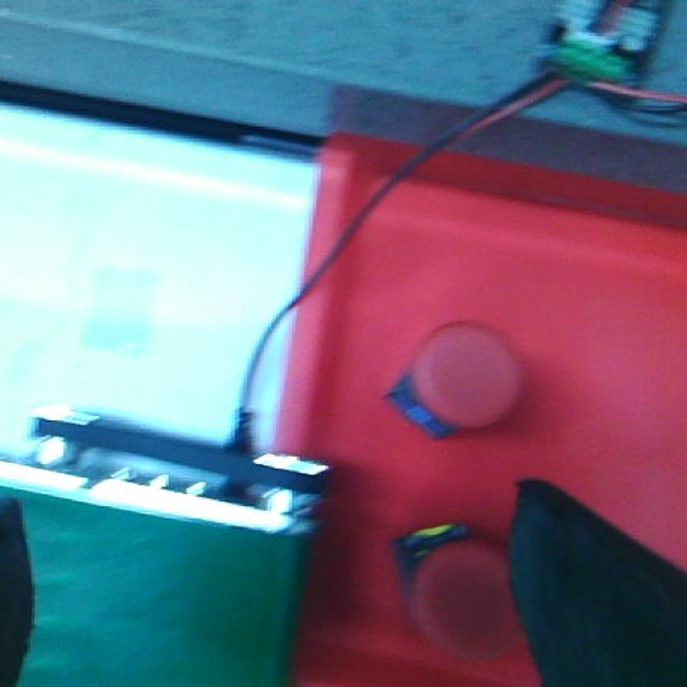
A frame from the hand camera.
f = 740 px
Prompt: For alignment with the red tray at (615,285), what lateral step should the arm take? Answer in a sentence.
Response: My estimate is 0.153 m right.

Prompt: Tell me the along-axis distance from the gripper's tips to the red tray. Tell me briefly.
Response: Close to 0.227 m.

